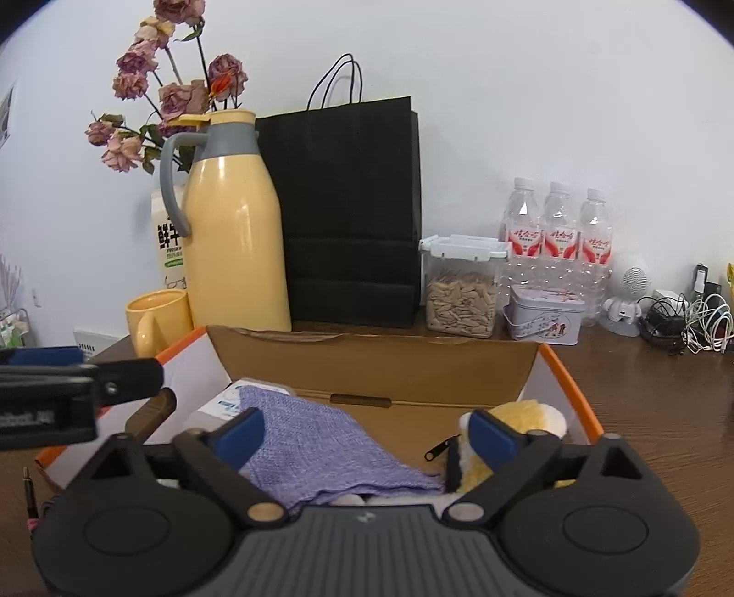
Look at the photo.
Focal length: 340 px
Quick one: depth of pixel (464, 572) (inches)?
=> about 1.6 in
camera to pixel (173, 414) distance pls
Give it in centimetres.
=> about 25.9 cm
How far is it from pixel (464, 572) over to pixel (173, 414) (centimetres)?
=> about 28.9 cm
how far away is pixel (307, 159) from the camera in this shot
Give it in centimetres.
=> about 45.3 cm
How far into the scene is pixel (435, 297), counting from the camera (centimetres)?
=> about 46.0 cm
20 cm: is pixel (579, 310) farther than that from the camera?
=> yes
